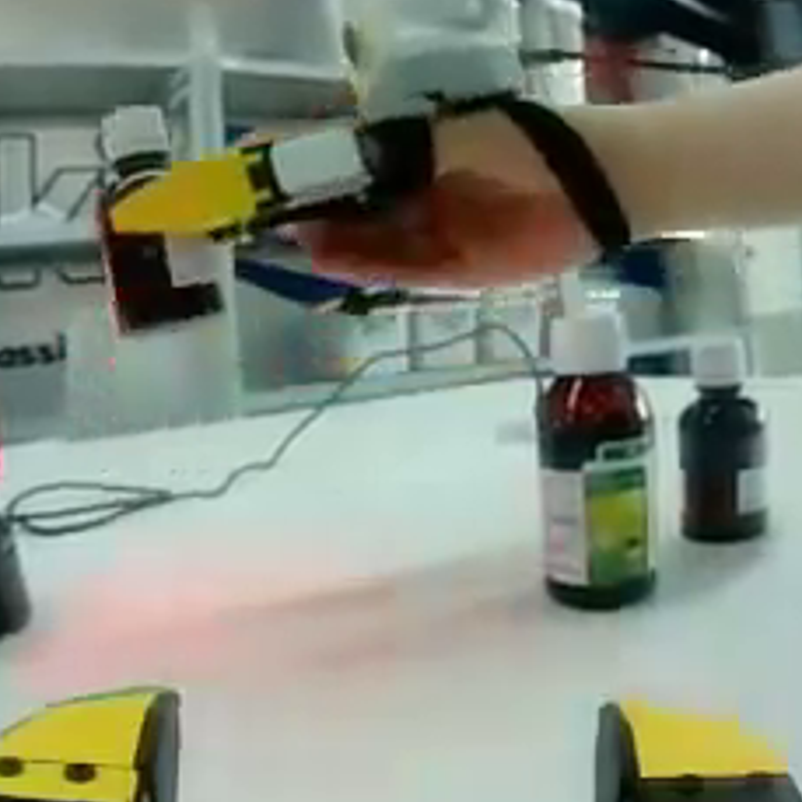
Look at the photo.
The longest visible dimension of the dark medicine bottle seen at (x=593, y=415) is 0.113 m.
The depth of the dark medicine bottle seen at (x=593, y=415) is 0.268 m.
